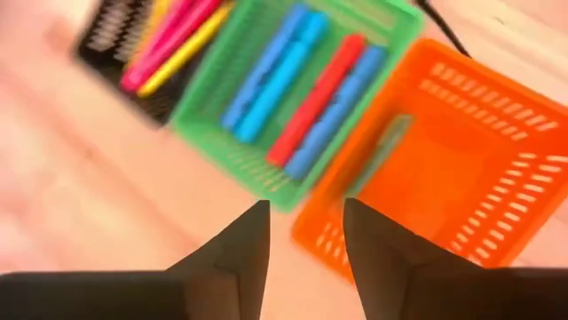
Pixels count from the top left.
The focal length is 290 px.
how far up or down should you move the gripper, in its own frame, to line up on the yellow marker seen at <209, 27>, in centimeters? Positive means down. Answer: -7.8
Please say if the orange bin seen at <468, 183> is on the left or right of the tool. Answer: right
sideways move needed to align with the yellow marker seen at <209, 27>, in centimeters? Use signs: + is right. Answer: -7.2
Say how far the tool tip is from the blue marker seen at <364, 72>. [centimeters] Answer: 14.9
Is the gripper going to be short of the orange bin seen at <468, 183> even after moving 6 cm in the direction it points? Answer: yes
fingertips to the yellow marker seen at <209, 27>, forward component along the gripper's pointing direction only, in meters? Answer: 0.176
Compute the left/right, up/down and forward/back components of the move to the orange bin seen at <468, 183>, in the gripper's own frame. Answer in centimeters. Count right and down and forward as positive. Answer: [13.0, 3.5, 10.0]
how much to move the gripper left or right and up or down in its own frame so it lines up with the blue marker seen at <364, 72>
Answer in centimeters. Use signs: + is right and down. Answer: [5.2, -4.3]
